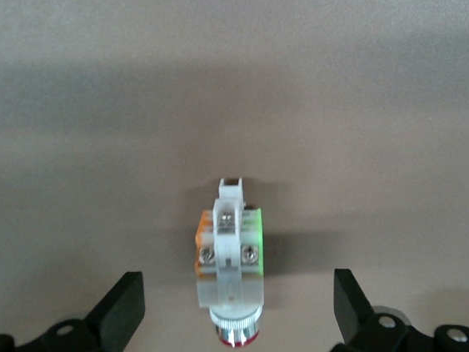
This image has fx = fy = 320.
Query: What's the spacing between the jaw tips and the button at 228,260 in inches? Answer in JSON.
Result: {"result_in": 1.2}
